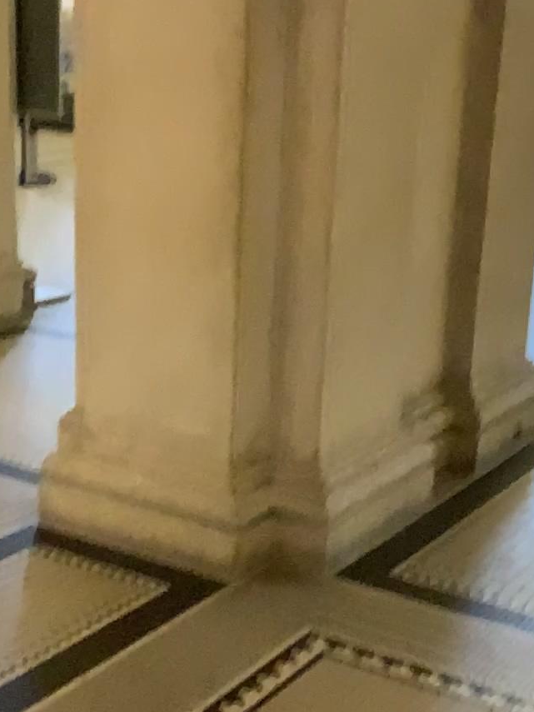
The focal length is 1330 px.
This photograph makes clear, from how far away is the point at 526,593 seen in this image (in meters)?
3.62

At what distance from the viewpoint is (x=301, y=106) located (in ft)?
11.8

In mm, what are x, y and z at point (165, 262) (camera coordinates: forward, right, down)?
(3722, -285, -261)

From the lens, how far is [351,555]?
12.4 ft

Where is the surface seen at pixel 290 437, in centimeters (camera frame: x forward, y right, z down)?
(377, 7, 23)

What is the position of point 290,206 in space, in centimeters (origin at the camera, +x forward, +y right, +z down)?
(367, 6, -41)

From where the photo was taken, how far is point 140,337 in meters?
3.83

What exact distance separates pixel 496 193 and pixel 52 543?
190 centimetres

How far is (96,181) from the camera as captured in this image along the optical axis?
149 inches

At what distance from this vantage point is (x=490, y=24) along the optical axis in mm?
4348

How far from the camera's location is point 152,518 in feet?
12.3

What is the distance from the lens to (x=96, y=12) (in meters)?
3.65

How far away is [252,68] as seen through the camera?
11.7 ft
